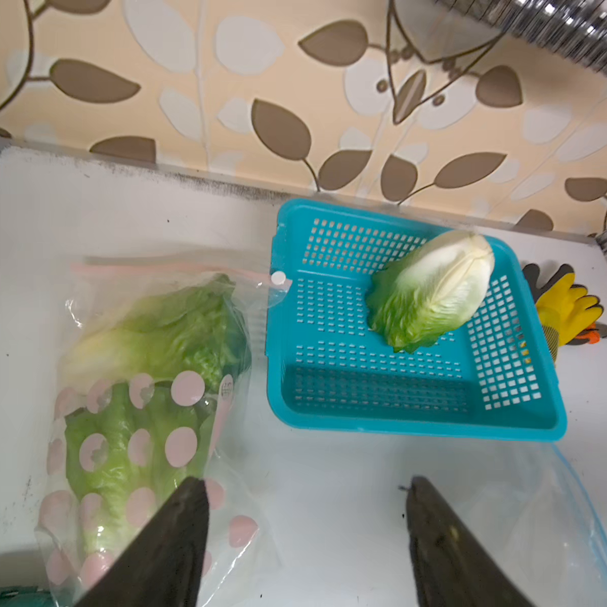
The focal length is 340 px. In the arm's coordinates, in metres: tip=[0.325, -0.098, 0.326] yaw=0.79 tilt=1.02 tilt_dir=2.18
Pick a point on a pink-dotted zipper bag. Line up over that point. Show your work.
Pink-dotted zipper bag: at (138, 420)
Spot straight below the gripper: (224, 507)
Gap right in the picture ≈ -0.081 m
Gap up in the picture ≈ 0.055 m
Picture right, in the arm's axes = (cos(yaw), sin(yaw)) = (cos(0.79), sin(0.79)) = (0.704, 0.710)
Picture up, in the arm's axes = (-sin(yaw), cos(yaw)) = (-0.710, 0.704)
Move = gap right × picture right + gap up × picture up = -0.081 × (0.704, 0.710) + 0.055 × (-0.710, 0.704) = (-0.096, -0.019) m
Target = tip + move = (0.325, -0.098) + (-0.096, -0.019) = (0.229, -0.117) m
Length of the move = √((-0.096)² + (-0.019)²) = 0.098 m
Lined up to begin with (within 0.02 m)? 0.098 ≥ 0.02, so no
